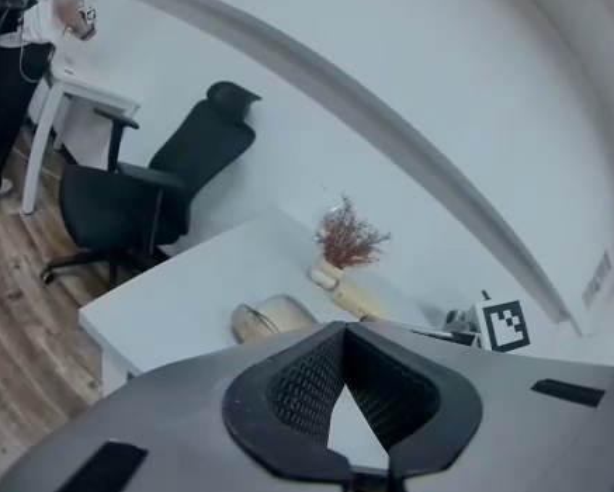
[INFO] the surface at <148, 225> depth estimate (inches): 28
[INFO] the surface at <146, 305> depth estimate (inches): 11
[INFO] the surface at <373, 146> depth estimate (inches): 39
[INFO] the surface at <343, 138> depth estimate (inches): 39
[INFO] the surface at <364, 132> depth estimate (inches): 38
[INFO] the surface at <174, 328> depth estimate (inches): 11
